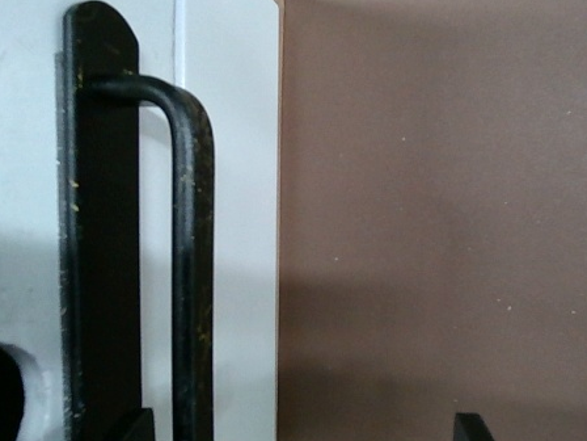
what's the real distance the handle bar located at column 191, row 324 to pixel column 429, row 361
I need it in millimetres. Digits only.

185

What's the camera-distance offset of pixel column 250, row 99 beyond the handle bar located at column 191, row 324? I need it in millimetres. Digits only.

128

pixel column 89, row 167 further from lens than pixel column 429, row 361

no

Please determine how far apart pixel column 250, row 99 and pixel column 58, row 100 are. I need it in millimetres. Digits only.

132

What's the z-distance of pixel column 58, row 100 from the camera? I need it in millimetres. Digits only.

140

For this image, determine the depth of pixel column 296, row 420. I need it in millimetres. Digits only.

305

